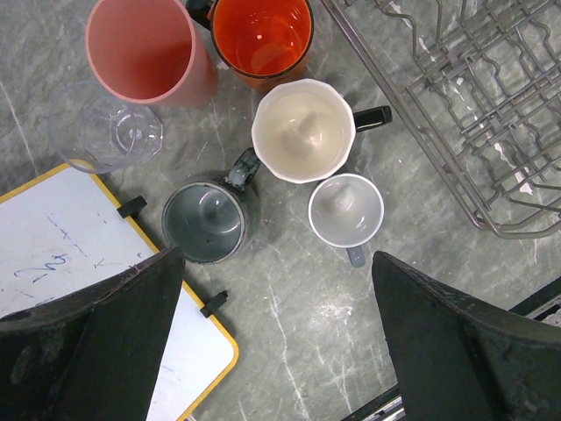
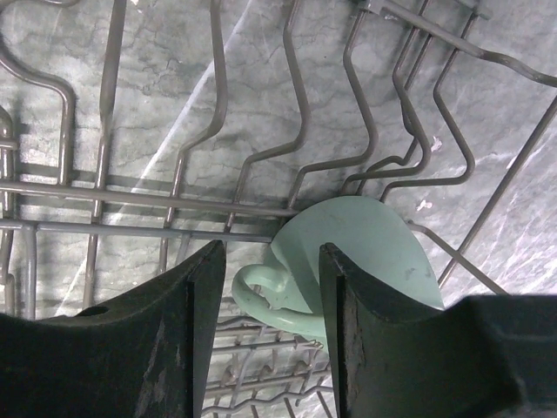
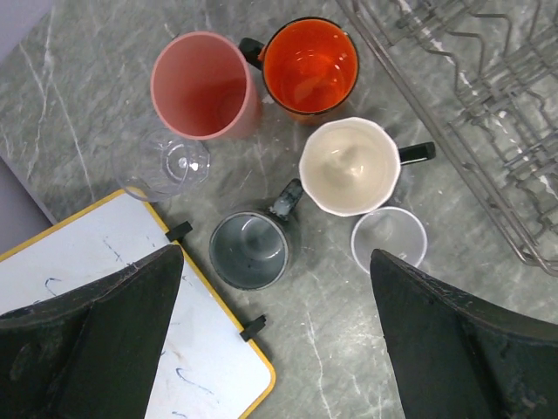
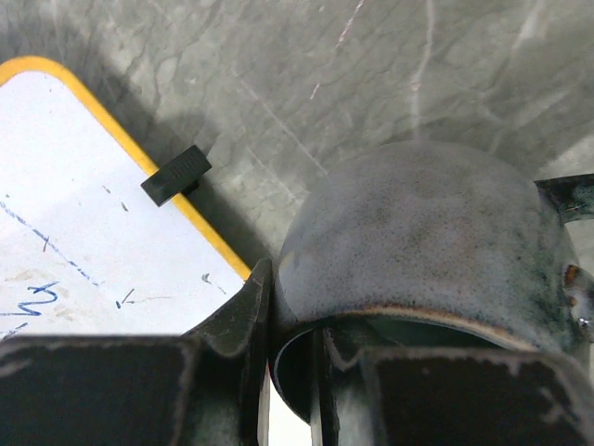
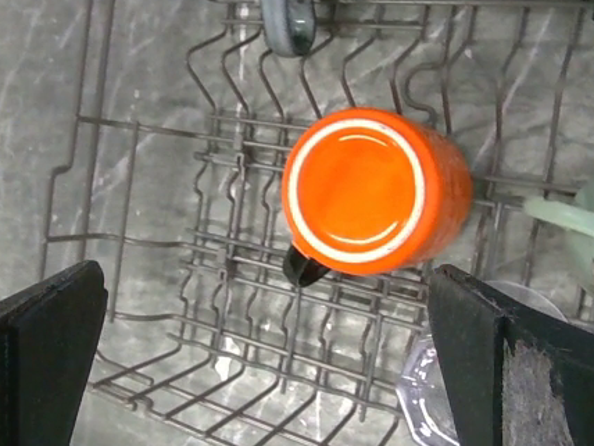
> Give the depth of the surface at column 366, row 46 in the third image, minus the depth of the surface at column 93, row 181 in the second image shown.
24.5 cm.
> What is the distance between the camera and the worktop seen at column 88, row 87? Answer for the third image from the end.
43.3 cm.
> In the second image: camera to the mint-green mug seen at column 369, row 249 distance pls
14.2 cm.
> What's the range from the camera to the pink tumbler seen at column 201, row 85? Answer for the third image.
34.3 cm.
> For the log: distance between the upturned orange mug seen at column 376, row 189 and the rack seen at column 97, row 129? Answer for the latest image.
29.2 cm.
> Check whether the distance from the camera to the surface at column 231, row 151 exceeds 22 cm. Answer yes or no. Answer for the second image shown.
No.
